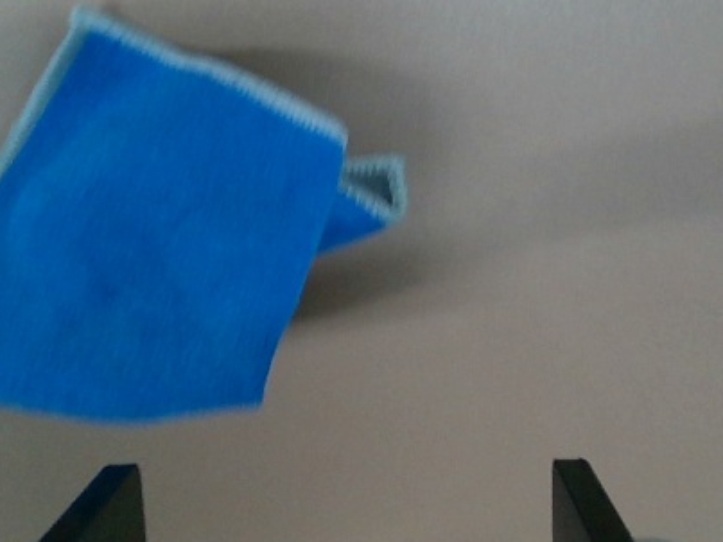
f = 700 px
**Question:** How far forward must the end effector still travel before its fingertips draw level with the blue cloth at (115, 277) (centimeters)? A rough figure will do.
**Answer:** 7 cm

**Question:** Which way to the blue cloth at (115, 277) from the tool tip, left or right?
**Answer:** Left

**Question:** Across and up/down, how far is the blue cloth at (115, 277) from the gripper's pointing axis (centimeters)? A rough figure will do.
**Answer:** Left by 8 cm, up by 3 cm

